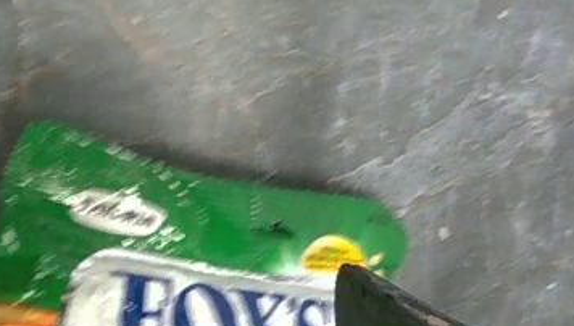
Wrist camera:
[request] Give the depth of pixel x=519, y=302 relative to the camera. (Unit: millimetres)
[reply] 300 mm.
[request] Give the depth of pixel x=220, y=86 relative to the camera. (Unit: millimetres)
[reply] 183 mm.
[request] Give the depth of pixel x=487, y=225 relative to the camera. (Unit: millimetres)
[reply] 270 mm.
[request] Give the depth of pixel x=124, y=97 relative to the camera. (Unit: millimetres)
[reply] 168 mm.
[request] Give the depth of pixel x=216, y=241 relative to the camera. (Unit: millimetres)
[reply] 183 mm.
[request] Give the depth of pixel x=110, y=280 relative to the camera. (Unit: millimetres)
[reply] 162 mm.
